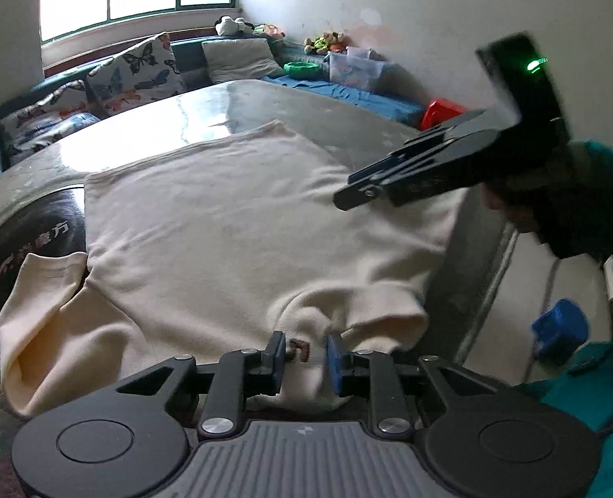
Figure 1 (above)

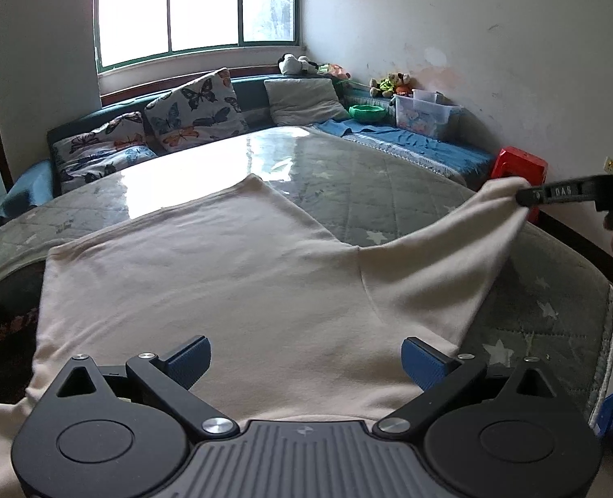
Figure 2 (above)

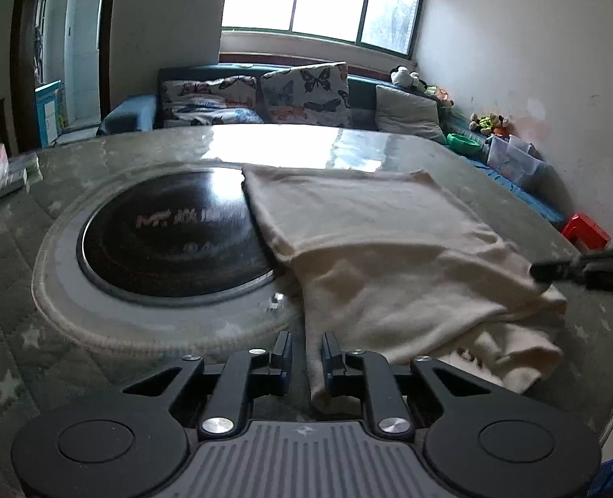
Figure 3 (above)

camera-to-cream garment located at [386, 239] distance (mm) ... 248
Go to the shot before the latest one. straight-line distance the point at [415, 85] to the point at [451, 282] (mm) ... 2321
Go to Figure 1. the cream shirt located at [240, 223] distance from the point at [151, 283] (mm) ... 92
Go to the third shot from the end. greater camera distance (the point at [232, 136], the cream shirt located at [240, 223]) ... point at [232, 136]
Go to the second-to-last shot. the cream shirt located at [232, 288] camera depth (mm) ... 225
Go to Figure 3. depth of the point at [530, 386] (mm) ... 170
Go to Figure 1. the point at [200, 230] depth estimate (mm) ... 249
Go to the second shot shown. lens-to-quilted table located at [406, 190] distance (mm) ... 385
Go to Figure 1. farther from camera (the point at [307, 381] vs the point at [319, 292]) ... point at [319, 292]
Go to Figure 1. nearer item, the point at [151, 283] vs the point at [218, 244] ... point at [151, 283]
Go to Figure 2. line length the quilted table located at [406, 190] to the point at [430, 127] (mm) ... 1724
